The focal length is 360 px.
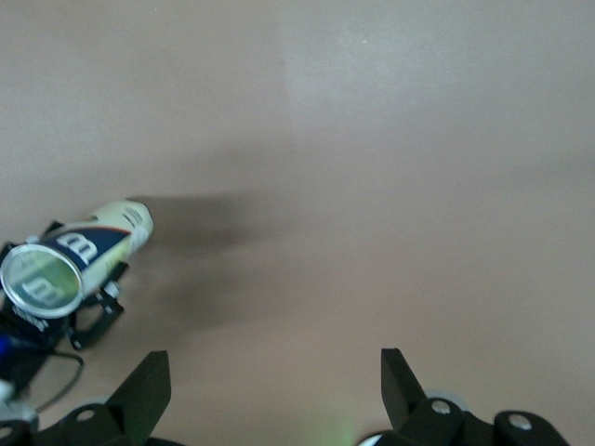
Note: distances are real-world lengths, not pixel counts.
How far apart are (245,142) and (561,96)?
0.444 m

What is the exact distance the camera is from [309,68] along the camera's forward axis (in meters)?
0.480

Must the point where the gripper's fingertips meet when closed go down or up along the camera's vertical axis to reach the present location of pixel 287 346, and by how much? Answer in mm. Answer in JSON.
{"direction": "down", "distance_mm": 149}

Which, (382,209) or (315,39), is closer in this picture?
(315,39)

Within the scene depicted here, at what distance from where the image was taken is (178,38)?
1.529 feet

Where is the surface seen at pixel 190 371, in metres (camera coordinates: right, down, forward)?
(-0.193, 0.259, 0.630)

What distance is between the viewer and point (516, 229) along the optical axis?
21.84 inches

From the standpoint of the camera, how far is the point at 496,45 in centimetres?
47.3

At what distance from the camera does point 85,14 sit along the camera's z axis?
456 millimetres

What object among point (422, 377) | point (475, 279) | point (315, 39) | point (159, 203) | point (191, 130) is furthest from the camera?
point (422, 377)

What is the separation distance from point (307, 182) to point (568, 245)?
16.81 inches

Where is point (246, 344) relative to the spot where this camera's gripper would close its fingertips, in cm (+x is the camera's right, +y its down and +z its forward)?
(-8.0, 14.5, 45.0)

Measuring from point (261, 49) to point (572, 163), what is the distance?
18.71 inches

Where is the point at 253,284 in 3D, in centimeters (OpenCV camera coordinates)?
(-7.5, 9.7, 57.8)

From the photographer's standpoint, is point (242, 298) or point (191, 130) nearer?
point (191, 130)

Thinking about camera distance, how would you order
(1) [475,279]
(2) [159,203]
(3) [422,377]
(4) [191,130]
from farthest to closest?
1. (3) [422,377]
2. (1) [475,279]
3. (2) [159,203]
4. (4) [191,130]

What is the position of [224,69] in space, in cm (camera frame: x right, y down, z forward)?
(-10.1, -20.8, 47.9)

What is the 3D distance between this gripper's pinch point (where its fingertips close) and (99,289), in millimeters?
359

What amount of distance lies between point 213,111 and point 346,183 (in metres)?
0.214

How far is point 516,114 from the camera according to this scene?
0.501 m

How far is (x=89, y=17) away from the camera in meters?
0.456

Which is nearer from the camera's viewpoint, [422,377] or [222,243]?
[222,243]

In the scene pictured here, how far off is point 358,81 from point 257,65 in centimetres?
13.8

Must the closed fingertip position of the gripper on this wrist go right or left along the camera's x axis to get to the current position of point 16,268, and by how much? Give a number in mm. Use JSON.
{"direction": "left", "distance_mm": 276}

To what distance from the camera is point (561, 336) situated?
61.8 cm

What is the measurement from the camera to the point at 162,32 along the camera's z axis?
1.520 feet

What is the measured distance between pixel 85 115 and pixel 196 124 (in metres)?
0.153
